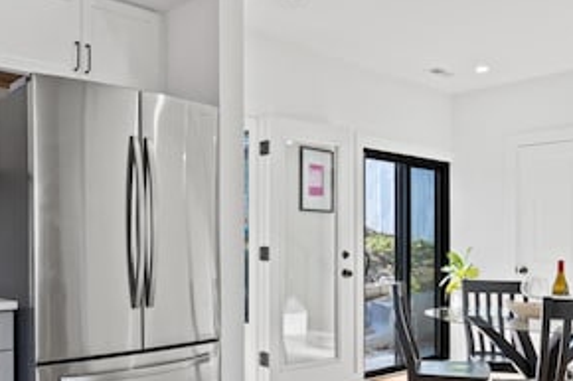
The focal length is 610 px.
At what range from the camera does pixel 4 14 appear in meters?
2.81

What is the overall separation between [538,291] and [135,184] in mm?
2553

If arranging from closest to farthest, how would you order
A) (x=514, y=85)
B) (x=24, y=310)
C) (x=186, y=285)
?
(x=24, y=310), (x=186, y=285), (x=514, y=85)

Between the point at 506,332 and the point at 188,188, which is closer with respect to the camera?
the point at 188,188

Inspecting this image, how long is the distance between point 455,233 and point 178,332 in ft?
13.8

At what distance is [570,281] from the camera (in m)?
5.69

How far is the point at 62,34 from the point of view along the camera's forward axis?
3018mm

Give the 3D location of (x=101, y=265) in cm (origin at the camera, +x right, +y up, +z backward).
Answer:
(-80, -32, -253)

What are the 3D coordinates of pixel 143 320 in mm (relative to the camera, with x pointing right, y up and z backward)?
(-647, -587, -2646)

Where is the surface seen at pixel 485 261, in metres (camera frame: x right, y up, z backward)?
(1.90, -0.71, -6.18)

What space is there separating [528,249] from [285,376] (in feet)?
9.06

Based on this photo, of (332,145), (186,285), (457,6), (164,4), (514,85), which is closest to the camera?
(186,285)

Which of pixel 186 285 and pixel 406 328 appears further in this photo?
pixel 406 328

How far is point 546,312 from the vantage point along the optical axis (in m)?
2.91

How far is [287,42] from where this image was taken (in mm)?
4909

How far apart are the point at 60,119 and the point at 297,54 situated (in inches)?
112

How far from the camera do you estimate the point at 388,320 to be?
5.75 meters

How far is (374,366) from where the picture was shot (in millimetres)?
5558

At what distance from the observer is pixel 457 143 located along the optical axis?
6495mm

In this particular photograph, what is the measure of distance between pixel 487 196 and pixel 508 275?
0.79m

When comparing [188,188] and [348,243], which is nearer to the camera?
[188,188]

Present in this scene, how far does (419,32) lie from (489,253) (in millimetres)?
2469

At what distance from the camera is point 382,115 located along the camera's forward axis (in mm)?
5704
